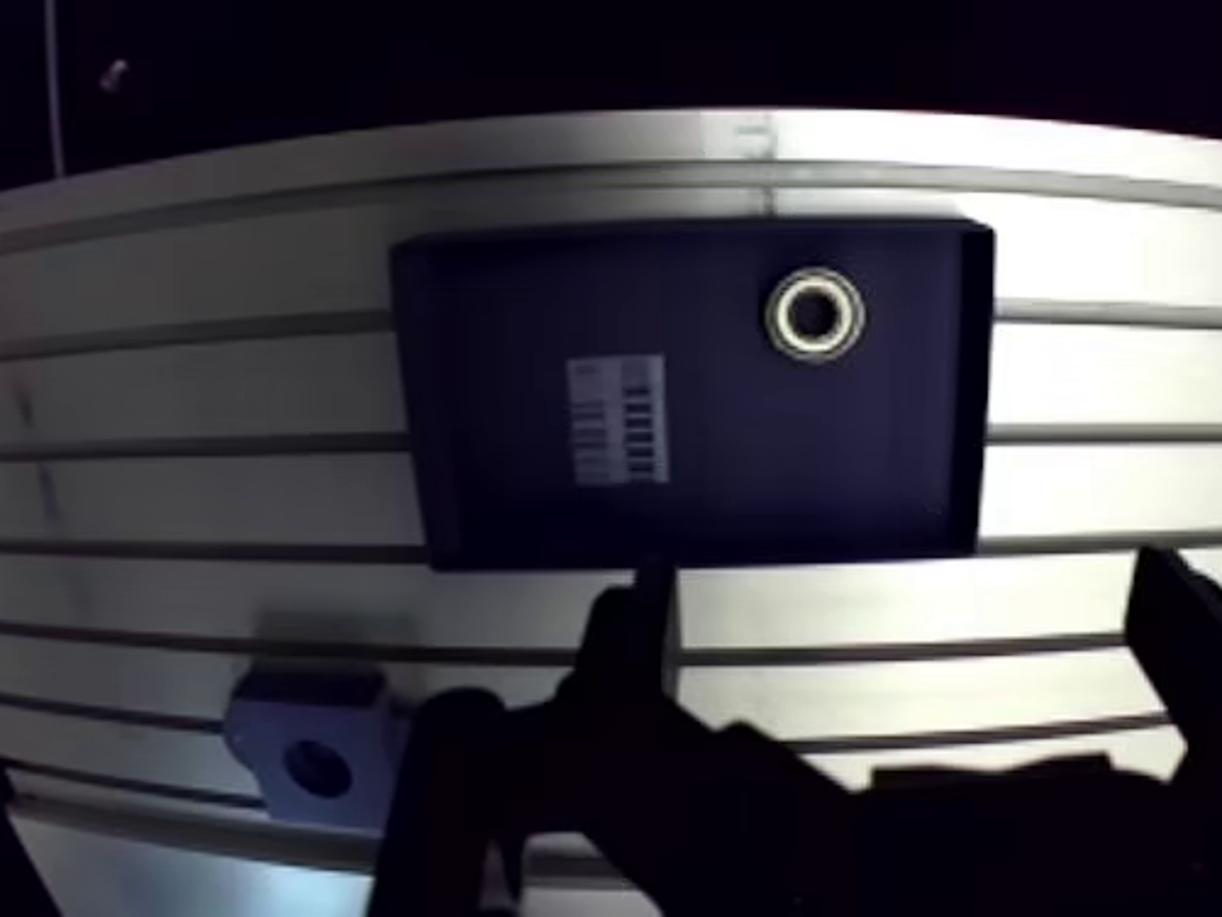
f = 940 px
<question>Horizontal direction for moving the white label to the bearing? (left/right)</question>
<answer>right</answer>
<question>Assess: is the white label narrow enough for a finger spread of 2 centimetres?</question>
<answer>nope</answer>
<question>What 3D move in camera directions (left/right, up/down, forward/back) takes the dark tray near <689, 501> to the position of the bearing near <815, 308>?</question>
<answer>4.7 centimetres right, then 7.0 centimetres up, then 2.8 centimetres back</answer>
